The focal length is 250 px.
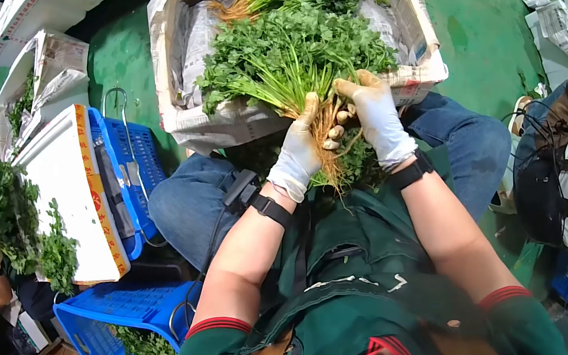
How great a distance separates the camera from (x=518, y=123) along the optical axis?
59.8 centimetres

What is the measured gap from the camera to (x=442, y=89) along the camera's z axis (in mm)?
655

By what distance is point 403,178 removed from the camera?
30.1 cm

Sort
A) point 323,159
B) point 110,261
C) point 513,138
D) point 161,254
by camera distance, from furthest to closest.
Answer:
point 161,254 → point 513,138 → point 110,261 → point 323,159

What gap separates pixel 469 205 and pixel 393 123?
211mm

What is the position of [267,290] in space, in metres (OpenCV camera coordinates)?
(-0.028, 0.183, 0.374)

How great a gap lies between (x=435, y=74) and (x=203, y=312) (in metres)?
0.561

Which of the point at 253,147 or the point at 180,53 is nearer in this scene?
the point at 180,53

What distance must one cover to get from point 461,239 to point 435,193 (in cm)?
7.0

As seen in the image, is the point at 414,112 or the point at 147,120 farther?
the point at 147,120

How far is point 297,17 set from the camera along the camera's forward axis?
1.307 feet

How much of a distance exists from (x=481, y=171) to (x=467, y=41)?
691mm

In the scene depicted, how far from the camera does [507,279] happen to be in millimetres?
168

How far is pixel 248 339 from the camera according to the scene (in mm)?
191

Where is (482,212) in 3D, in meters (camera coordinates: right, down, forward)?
(0.347, 0.056, 0.328)

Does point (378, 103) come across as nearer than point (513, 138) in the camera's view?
Yes

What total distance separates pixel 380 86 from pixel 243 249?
0.945 feet

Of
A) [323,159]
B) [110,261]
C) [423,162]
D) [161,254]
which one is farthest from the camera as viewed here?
[161,254]

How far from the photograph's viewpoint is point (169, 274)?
117.3 cm

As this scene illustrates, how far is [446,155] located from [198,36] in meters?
0.599

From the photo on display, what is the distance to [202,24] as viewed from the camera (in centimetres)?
51.3

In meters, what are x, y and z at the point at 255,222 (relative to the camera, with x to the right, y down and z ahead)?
(-0.039, 0.063, 0.339)

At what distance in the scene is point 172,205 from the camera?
34.0 centimetres
